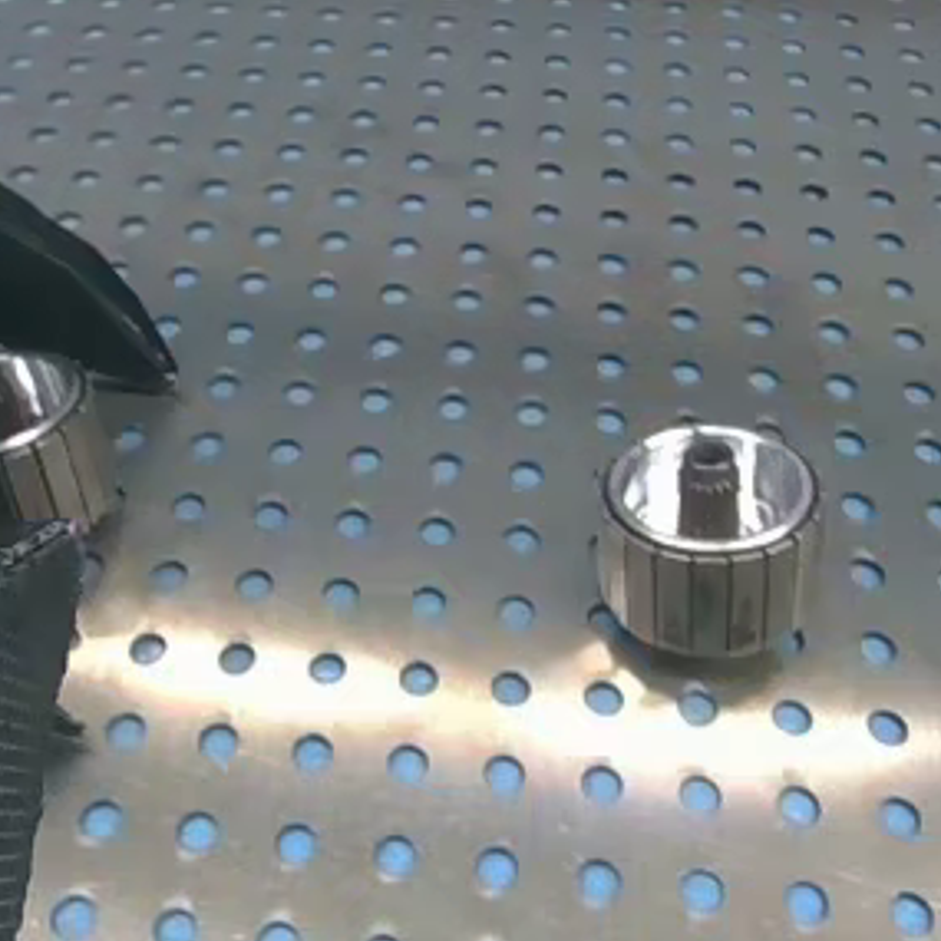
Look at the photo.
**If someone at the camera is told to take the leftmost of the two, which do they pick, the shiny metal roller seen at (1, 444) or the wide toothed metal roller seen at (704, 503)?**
the shiny metal roller

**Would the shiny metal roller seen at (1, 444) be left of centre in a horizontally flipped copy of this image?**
no

